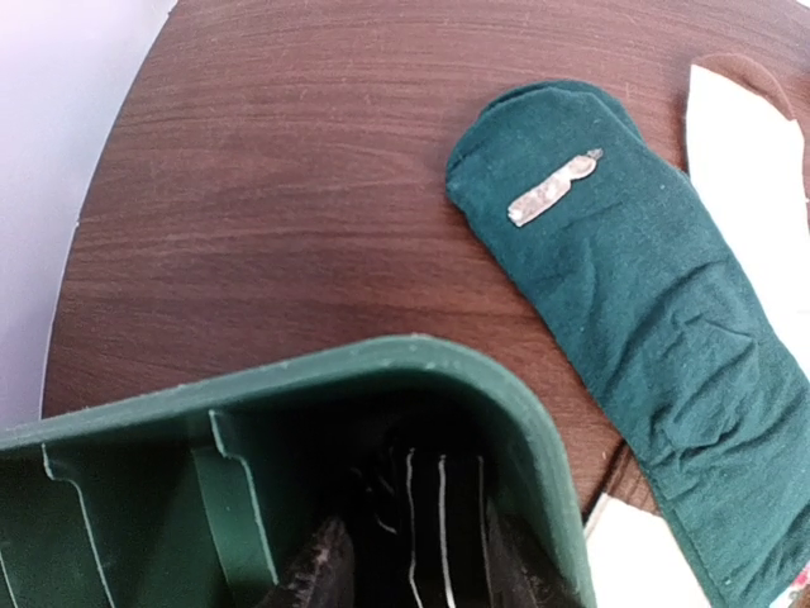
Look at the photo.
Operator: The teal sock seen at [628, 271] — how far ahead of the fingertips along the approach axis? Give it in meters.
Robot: 0.075 meters
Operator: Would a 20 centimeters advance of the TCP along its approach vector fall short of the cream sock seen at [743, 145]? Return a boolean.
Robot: false
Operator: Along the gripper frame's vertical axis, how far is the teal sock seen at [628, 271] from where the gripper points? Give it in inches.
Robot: up: 1.6 inches
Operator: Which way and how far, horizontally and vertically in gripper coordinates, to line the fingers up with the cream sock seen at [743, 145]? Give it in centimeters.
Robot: right: 15.5 centimeters and up: 9.7 centimeters
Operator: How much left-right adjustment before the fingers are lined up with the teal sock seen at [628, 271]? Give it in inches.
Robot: right: 3.0 inches
